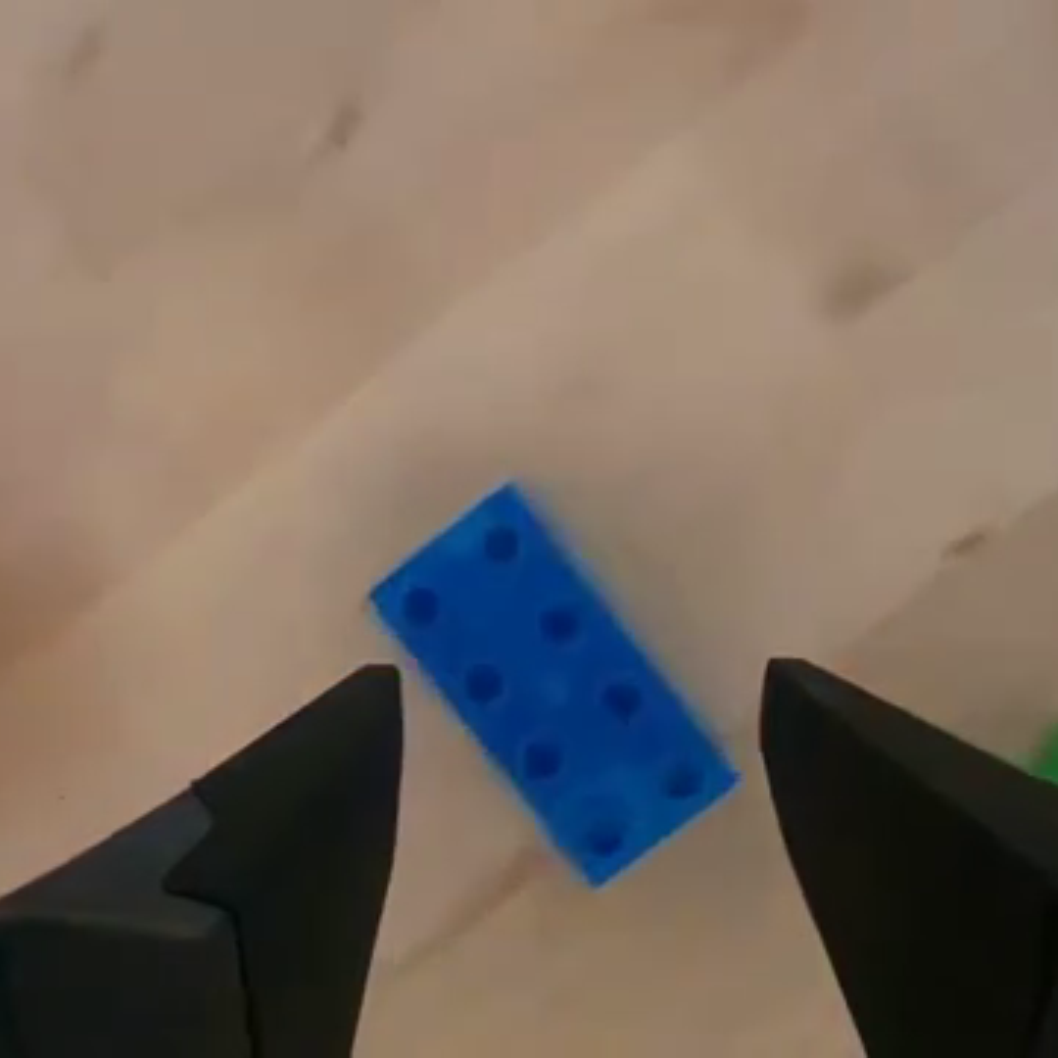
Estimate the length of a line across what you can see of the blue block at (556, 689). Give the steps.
Real span ≈ 6.1 cm
Edge pixels: (438, 535), (668, 836)
Apparent span = √((668 − 438)² + (836 − 535)²) = 379 px
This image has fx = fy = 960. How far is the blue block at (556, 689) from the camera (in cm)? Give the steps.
Distance = focal length × real span ÷ apparent span = 960 × 6.1 ÷ 379 = 15.5 cm
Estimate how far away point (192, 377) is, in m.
0.178
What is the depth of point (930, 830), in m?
0.071
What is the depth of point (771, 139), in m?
0.170
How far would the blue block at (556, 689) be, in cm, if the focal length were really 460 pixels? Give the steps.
Distance = focal length × real span ÷ apparent span = 460 × 6.1 ÷ 379 = 7.4 cm
